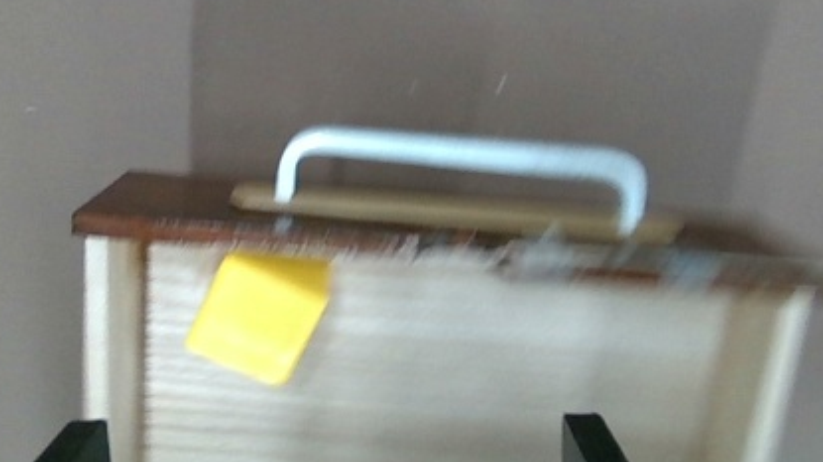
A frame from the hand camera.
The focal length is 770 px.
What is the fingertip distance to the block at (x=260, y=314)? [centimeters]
18.2 centimeters.
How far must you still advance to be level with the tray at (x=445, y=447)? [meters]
Approx. 0.248 meters.
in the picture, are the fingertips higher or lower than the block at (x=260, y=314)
Lower.
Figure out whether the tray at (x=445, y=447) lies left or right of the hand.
Right.
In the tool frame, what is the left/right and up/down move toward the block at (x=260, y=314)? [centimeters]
4.4 centimeters left and 3.2 centimeters down.
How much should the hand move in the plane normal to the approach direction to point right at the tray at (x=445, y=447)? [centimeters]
4.5 centimeters right and 13.4 centimeters down.
